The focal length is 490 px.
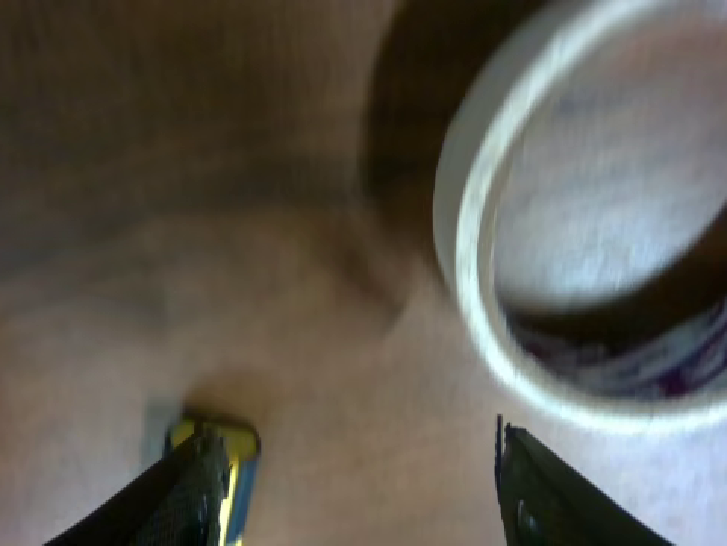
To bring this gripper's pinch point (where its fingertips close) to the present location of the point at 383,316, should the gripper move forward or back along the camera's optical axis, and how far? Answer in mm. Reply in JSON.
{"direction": "forward", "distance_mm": 25}

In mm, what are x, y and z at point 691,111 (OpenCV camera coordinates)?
(68, -34, 101)

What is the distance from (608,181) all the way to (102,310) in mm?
120

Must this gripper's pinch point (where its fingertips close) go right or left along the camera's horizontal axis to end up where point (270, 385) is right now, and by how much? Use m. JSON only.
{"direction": "left", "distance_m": 0.024}

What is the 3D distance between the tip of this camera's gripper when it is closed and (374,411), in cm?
3.7

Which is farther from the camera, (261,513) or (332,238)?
(261,513)

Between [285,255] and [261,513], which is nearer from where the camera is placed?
[285,255]

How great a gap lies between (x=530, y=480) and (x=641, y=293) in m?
0.065

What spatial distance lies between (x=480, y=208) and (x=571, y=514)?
0.048m

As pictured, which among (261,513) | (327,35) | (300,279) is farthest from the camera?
(261,513)

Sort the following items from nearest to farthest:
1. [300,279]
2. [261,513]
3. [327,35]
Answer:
[327,35]
[300,279]
[261,513]

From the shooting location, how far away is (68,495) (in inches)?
5.61

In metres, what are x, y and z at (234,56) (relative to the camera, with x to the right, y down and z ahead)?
(-0.025, -0.042, 0.095)

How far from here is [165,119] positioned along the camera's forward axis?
0.100m

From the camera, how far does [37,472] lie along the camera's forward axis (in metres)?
0.138

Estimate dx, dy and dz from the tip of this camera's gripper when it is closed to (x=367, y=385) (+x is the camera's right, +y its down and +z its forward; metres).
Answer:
(0.001, -0.005, 0.034)

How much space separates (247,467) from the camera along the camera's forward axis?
13.4 centimetres

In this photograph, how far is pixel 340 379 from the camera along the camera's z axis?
0.418 ft

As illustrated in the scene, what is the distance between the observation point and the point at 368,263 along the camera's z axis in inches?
4.49

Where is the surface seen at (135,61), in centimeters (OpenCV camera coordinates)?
(-4.4, -4.1, 9.5)

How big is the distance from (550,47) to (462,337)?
2.75 inches

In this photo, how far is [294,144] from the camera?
0.336 feet

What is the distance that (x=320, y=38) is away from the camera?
94 millimetres

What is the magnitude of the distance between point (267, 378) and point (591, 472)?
9.8cm

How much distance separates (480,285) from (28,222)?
9.8 centimetres

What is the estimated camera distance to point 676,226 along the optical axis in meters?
0.112

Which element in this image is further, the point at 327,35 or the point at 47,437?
the point at 47,437
